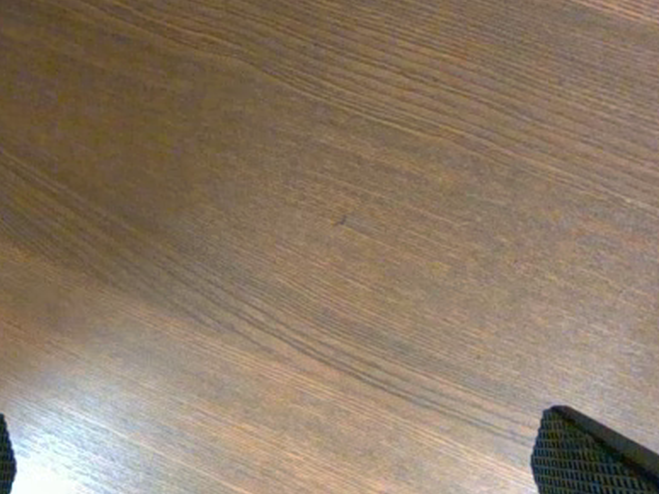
1. How much distance separates the camera from the spot at (271, 67)?
365 mm.
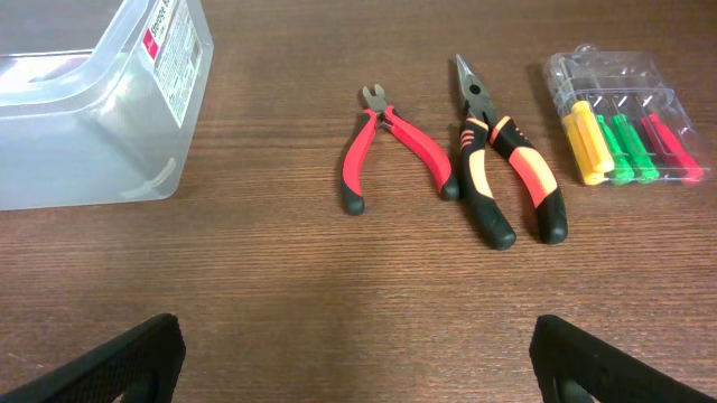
2. How much distance separates the camera from the spot at (347, 184)?
220 mm.
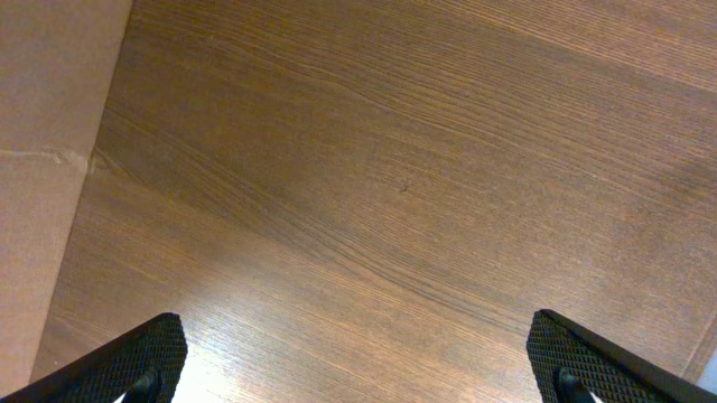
3. How much distance separates the camera from the spot at (155, 359)?
82 mm.
